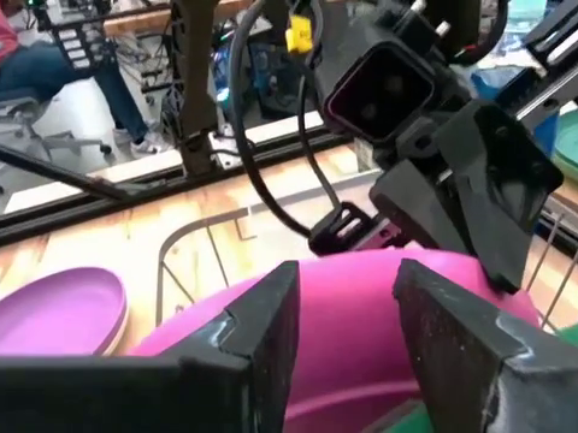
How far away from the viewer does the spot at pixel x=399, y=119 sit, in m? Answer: Roughly 0.200 m
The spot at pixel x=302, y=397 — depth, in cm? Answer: Roughly 11.0 cm
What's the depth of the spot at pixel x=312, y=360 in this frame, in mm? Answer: Roughly 109 mm
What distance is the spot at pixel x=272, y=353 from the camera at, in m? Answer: Roughly 0.069 m
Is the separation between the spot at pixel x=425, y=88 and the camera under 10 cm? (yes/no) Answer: No
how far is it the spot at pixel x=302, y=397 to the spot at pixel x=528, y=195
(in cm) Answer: Roughly 13.0 cm
